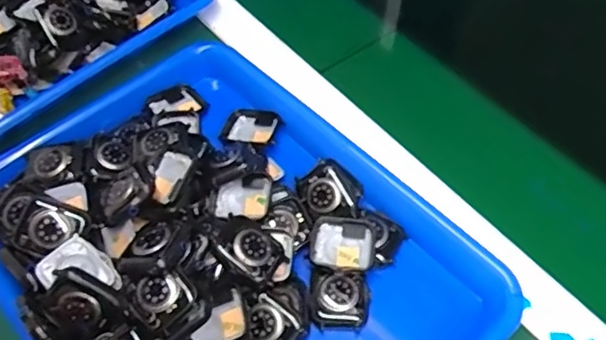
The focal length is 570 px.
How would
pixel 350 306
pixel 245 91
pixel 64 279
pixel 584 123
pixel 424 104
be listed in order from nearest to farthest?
pixel 64 279
pixel 350 306
pixel 245 91
pixel 584 123
pixel 424 104

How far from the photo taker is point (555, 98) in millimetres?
1030

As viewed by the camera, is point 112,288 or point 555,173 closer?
point 112,288

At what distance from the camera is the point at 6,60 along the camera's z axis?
1.497 ft

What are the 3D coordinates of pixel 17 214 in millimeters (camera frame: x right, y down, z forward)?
(-183, 29, 367)

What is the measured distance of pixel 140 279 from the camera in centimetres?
33.9

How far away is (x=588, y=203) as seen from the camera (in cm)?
104.2

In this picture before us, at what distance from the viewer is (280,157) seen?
0.44 metres

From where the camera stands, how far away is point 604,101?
990mm

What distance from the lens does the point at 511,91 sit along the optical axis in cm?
106.0

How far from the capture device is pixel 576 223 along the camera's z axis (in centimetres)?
105.6

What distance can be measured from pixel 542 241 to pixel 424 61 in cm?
41.5

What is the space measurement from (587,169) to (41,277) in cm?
97.0

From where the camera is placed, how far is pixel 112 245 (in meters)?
0.39

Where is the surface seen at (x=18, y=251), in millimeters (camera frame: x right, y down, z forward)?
(-181, 51, 362)

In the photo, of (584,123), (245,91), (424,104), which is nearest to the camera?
(245,91)

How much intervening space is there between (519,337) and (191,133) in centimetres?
26.5

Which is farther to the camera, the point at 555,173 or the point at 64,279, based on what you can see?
the point at 555,173

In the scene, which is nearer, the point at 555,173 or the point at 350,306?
the point at 350,306

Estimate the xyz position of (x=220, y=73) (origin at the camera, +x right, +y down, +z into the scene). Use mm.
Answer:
(-70, -82, 484)

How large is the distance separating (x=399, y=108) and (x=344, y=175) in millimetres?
747

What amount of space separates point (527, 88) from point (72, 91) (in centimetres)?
83.5

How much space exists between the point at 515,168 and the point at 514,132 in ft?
0.24
